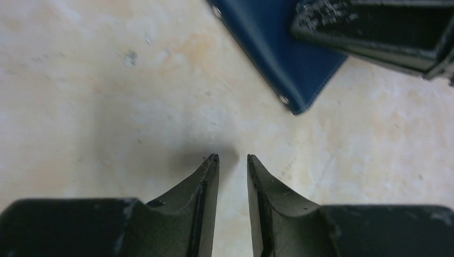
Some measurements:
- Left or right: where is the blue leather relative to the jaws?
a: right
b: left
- a
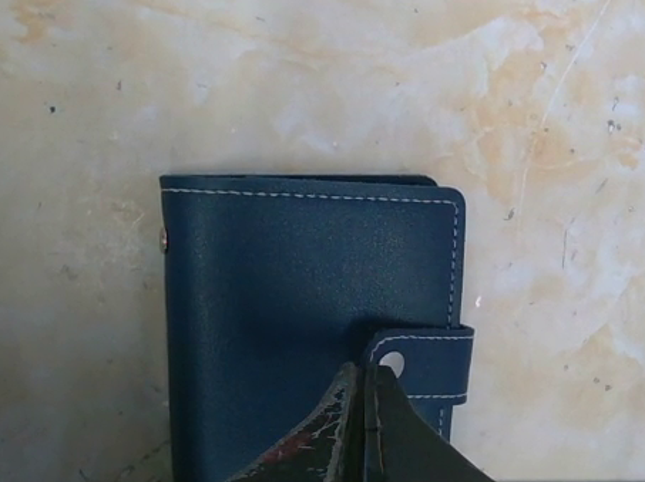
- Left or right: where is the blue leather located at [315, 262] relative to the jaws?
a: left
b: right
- a
